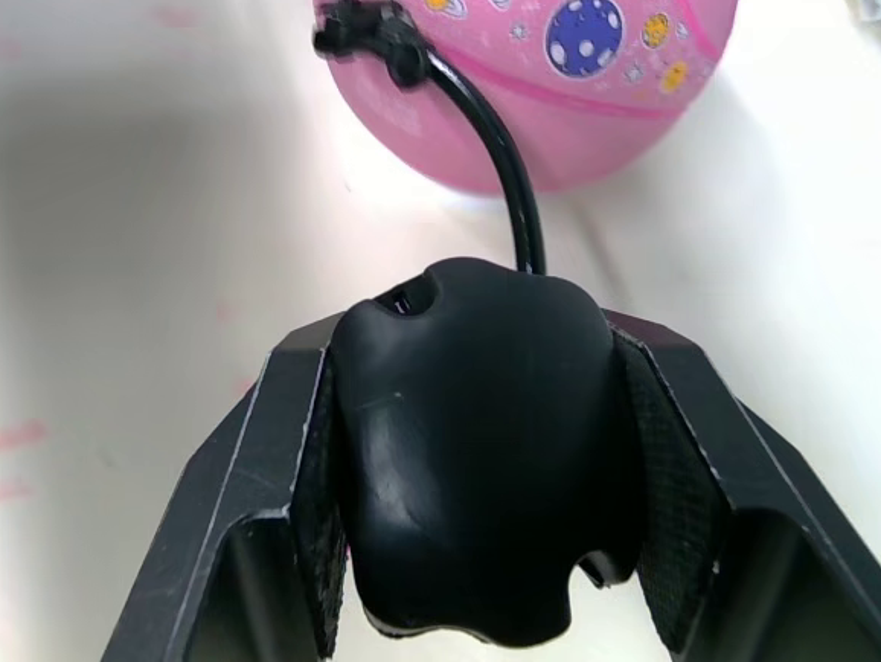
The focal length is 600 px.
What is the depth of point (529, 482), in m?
0.068
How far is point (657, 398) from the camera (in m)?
0.070
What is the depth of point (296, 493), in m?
0.060
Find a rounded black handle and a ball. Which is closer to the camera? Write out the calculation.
Rounded black handle: at (494, 464), depth: about 6.8 cm
Ball: at (589, 32), depth: about 19.4 cm
Comparison: 6.8 < 19.4
Answer: rounded black handle
